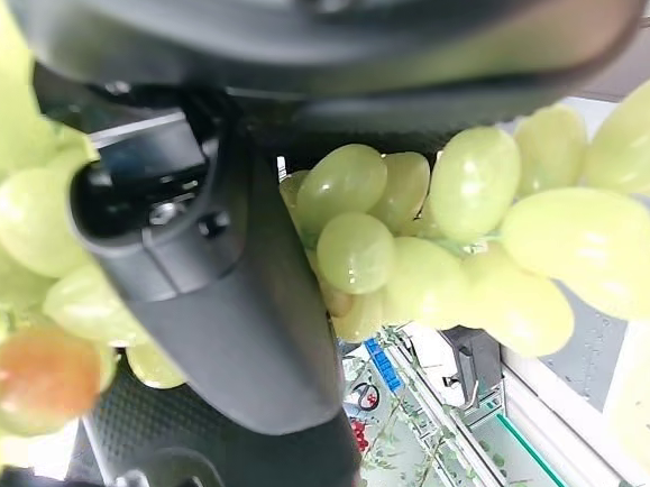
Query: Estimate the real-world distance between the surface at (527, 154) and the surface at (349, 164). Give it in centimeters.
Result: 4.3
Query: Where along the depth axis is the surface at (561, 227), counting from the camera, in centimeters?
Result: 7.2
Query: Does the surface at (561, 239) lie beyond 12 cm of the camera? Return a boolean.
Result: False
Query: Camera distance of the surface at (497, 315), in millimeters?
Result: 83
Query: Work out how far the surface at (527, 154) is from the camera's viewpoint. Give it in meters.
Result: 0.085
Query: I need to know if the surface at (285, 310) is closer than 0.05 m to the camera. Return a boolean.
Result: False
